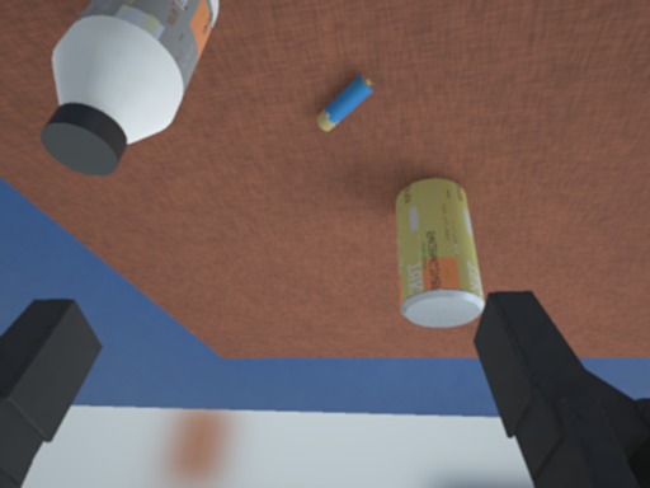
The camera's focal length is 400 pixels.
Tell me whether the bottle seen at (122, 76) is closer to the camera than the battery seen at (345, 102). Answer yes or no. Yes
How far into the scene is the spot at pixel (325, 117), counting from the camera (cm)? 30.5
Is the spot at pixel (192, 266) less than 130 centimetres from the camera? Answer yes or no. Yes
Am I right that the spot at pixel (380, 235) is closer to the camera than the spot at pixel (437, 280), or not? Answer yes or no. No
